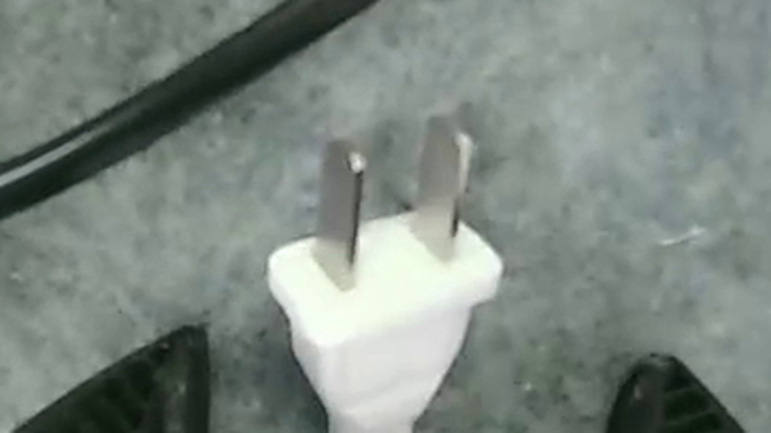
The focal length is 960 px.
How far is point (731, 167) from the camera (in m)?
0.116
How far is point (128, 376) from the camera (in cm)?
11.2
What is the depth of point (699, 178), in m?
0.116
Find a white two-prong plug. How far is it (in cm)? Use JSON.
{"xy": [384, 297], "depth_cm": 10.5}
